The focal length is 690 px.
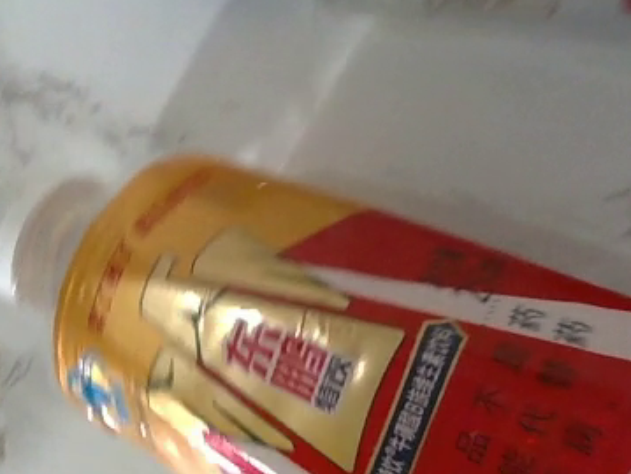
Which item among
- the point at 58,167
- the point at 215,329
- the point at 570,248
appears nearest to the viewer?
the point at 215,329

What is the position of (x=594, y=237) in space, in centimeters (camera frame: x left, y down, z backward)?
(-5.8, 0.0, -14.7)

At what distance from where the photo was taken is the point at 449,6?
157mm

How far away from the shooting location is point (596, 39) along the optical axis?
5.89 inches

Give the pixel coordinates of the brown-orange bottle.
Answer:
(361, 408)

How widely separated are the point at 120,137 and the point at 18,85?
0.115 ft

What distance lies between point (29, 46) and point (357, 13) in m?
0.089

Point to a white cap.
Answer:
(0, 241)

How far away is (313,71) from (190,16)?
3.5 cm

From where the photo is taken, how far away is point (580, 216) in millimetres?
148

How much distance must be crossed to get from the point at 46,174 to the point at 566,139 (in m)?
0.128

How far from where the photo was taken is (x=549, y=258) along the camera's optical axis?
0.488 ft

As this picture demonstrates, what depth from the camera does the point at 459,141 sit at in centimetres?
15.5

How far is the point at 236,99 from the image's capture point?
0.553 ft

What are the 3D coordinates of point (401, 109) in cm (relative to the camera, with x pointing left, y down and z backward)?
(-1.9, -2.9, -15.9)

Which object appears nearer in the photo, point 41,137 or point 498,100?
point 498,100

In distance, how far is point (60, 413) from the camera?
17.5 cm

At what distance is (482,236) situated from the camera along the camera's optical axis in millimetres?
152

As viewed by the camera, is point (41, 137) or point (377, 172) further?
point (41, 137)
